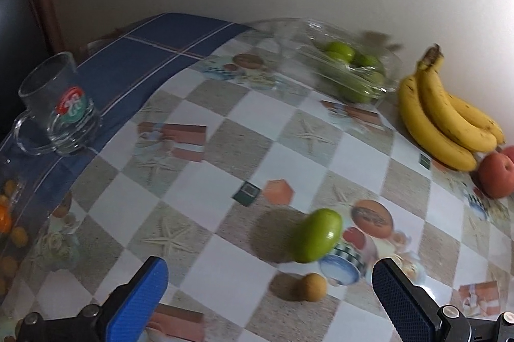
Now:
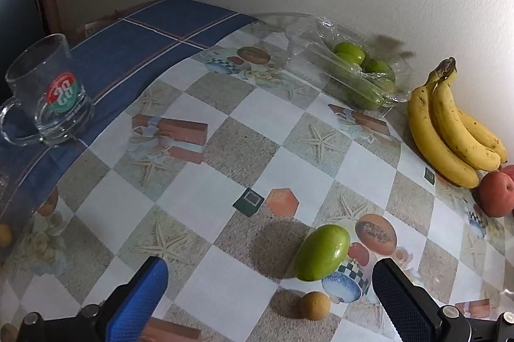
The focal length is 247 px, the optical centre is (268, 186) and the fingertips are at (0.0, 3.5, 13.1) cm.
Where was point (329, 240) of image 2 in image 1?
[323, 223]
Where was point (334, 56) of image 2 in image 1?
[323, 55]
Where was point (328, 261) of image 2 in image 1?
[322, 243]
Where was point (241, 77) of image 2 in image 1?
[236, 82]
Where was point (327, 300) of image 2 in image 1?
[325, 282]
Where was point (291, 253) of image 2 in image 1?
[288, 238]
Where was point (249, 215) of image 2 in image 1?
[248, 205]
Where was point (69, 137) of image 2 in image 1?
[80, 146]
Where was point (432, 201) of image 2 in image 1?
[428, 185]
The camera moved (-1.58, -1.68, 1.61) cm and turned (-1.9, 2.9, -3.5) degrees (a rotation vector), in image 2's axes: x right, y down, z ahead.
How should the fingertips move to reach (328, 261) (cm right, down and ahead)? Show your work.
Same point in image 1: (322, 243)
Lens distortion: too large to triangulate
Depth by eye: about 18.0 cm
Right of the camera: about 4.6 cm
Down from the camera: about 5.8 cm
Offset = (right, down, depth) - fingertips = (4.6, 5.8, 18.0) - (0.0, 3.5, 13.1) = (4.6, 2.3, 4.9) cm
Between the fingers? no
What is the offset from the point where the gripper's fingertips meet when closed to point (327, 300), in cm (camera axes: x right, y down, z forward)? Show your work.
Same point in image 1: (325, 282)
Lens distortion: too large to triangulate
Depth by eye: about 17.9 cm
Right of the camera: about 4.8 cm
Down from the camera: about 9.2 cm
Offset = (right, down, depth) - fingertips = (4.8, 9.2, 17.9) - (0.0, 3.5, 13.1) = (4.8, 5.7, 4.8) cm
Between the fingers? no
